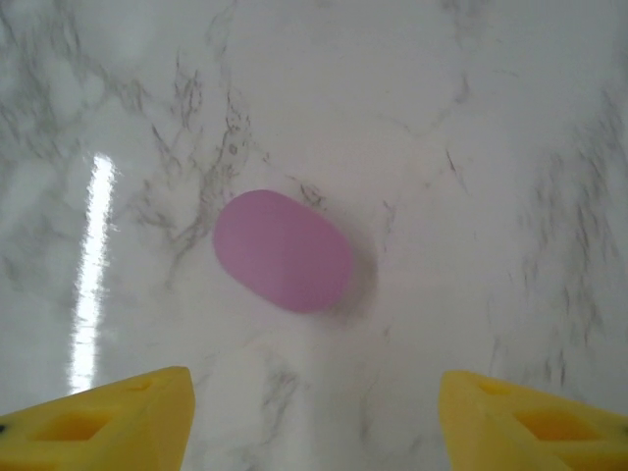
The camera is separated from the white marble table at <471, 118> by 0.196 m.
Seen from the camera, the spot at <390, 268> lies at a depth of 0.179 m.
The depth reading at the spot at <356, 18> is 0.206 m.
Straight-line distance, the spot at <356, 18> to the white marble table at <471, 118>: 0.081 m.
